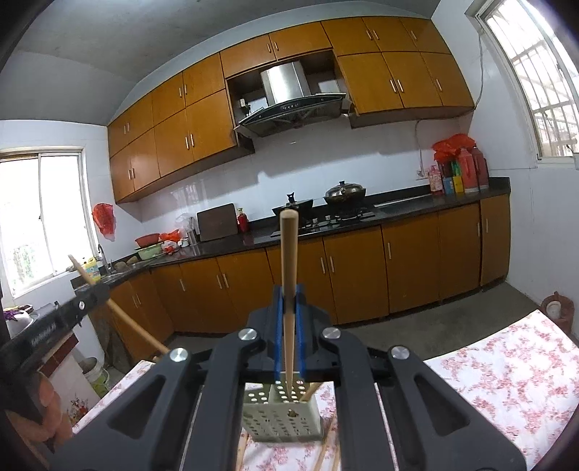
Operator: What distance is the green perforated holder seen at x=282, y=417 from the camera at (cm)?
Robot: 24.4 cm
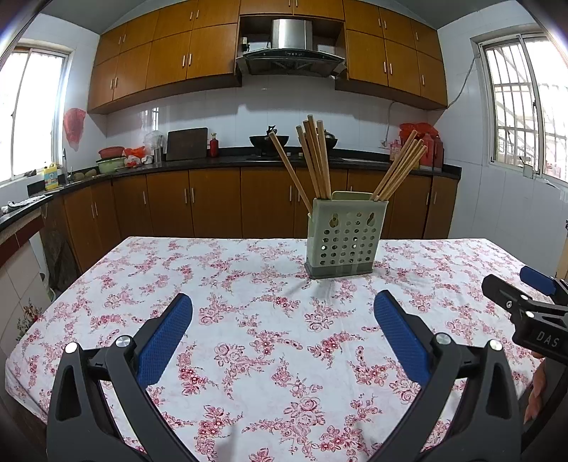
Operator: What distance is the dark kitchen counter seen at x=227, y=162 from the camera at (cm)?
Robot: 145.8 cm
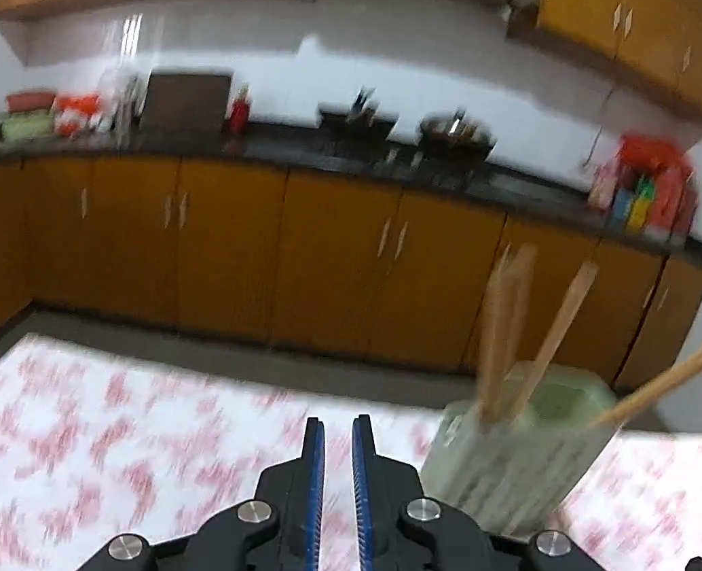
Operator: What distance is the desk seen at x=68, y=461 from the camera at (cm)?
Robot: 28.8 cm
